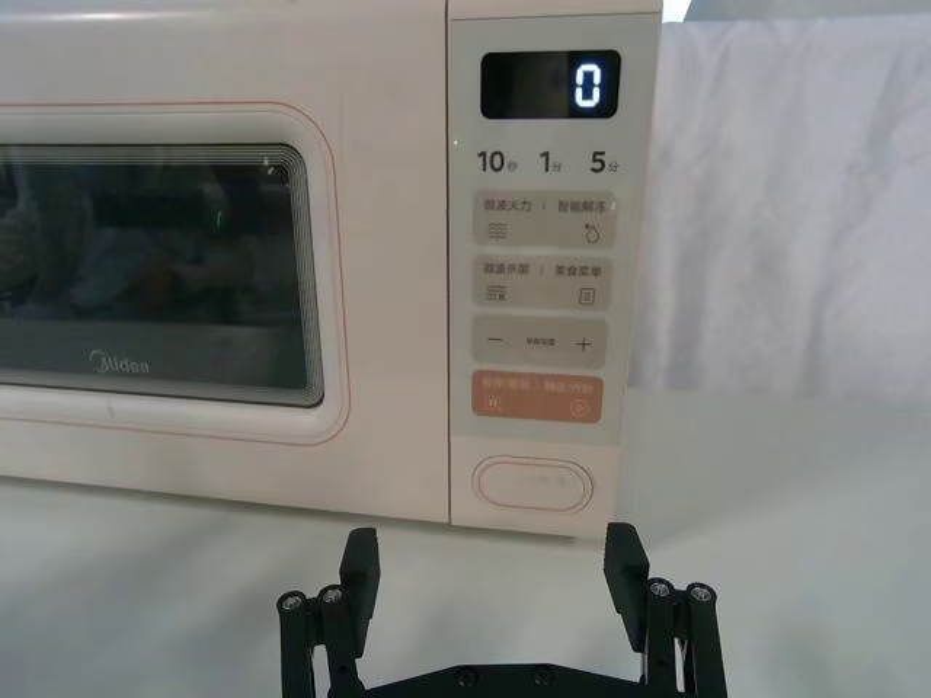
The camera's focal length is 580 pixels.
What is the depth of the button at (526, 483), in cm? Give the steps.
True size ≈ 5.7 cm
Edge pixels: (471, 478), (590, 489)
Size in the image = √((590 − 471)² + (489 − 478)²) = 120 px
Depth = focal length × true size / size in the image = 580 × 5.7 / 120 = 27.6 cm
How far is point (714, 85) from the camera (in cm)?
48.4
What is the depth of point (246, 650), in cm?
23.4
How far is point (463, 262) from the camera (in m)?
0.246
